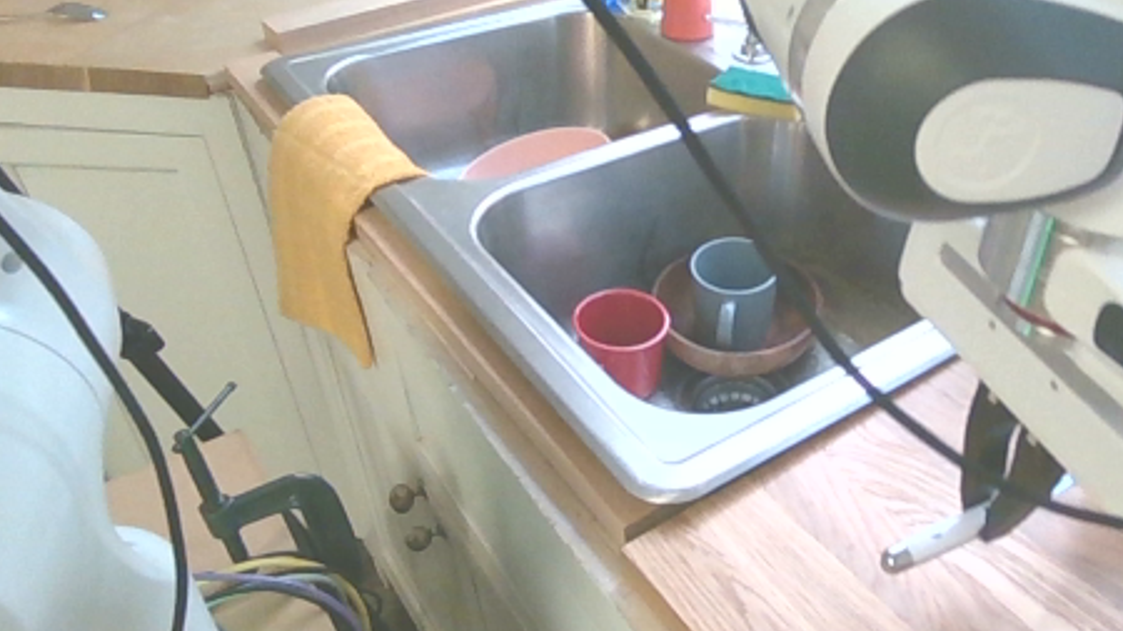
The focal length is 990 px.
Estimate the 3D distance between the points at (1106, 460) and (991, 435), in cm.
8.8
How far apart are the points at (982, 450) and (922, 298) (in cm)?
8.3
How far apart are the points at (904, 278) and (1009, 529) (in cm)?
14.3
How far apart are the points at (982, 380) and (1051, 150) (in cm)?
19.9
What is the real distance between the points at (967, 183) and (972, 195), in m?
0.005
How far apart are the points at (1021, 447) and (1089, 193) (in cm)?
18.0
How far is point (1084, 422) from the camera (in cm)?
41.8
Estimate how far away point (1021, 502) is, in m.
0.495
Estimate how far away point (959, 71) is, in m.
0.298
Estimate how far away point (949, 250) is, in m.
0.488
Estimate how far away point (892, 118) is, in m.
0.309
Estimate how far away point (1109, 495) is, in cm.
41.2
